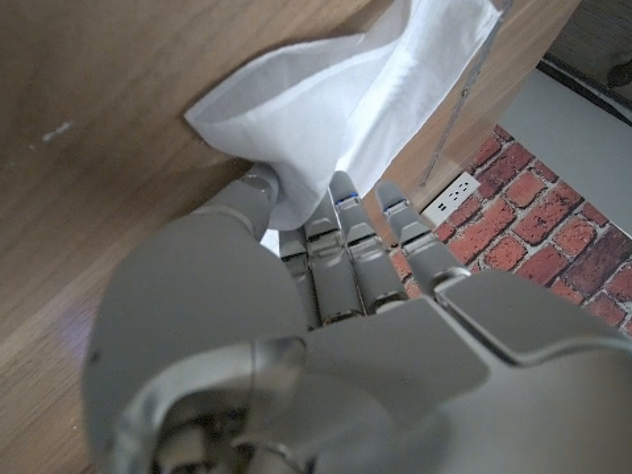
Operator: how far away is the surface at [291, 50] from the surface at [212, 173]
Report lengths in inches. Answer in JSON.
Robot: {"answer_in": 1.7}
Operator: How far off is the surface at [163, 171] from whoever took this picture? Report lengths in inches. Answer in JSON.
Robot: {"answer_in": 3.3}
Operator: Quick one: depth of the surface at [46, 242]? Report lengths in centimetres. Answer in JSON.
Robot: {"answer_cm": 7.2}
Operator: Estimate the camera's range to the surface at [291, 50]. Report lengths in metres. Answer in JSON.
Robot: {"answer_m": 0.086}
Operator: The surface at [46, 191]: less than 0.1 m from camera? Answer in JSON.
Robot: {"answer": true}
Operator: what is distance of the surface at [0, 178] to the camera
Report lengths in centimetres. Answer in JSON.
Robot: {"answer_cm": 5.7}
